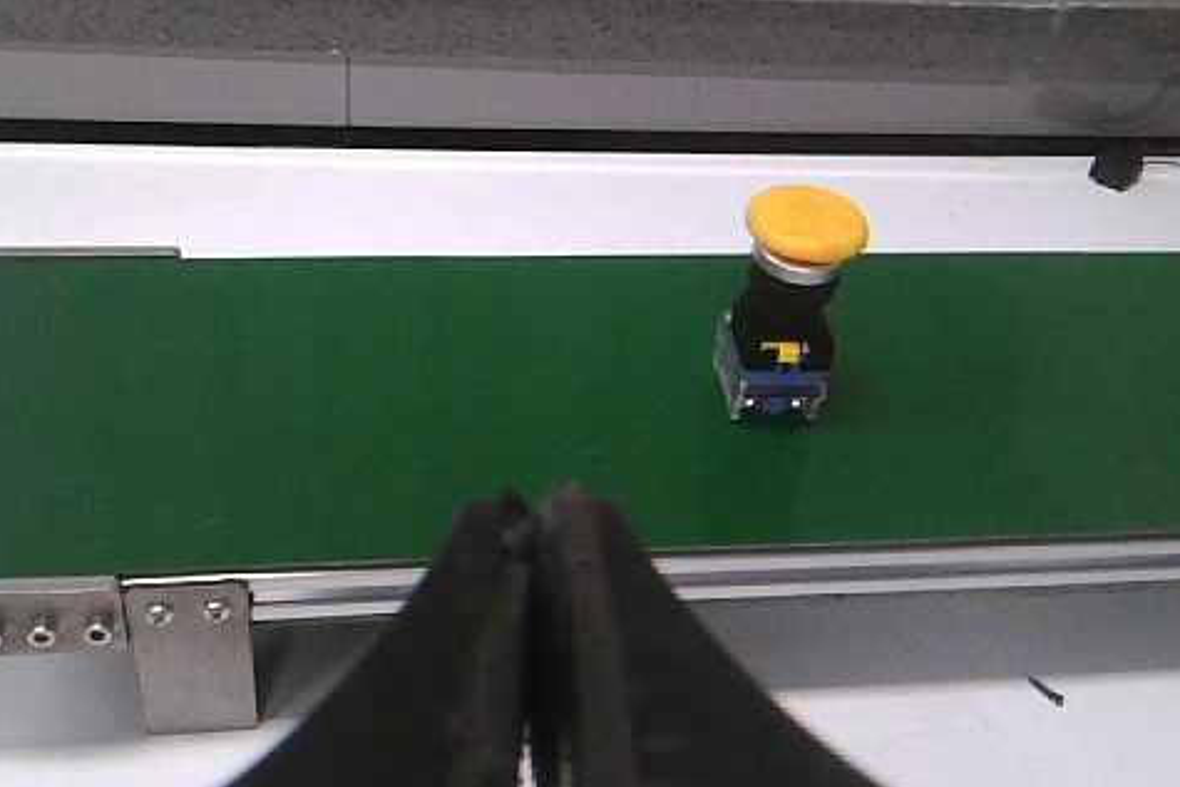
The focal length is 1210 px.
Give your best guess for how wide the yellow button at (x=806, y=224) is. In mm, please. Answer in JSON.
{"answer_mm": 36}
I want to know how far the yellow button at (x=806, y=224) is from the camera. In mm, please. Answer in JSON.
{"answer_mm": 371}
